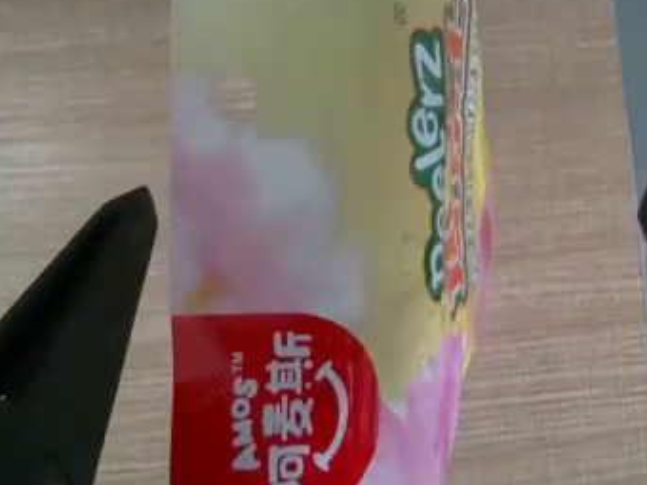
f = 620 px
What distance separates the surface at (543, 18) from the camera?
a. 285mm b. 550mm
a
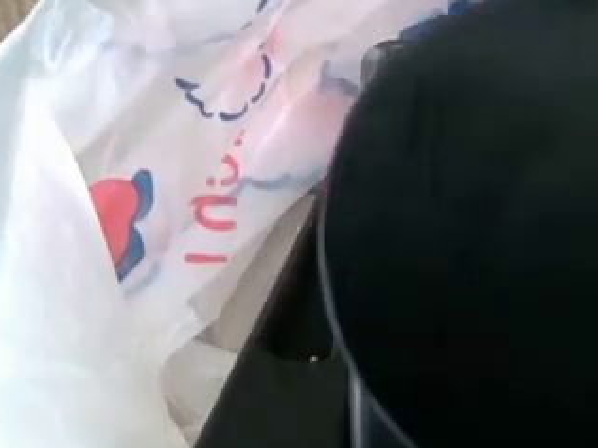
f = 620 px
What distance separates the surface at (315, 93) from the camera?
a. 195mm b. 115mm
a
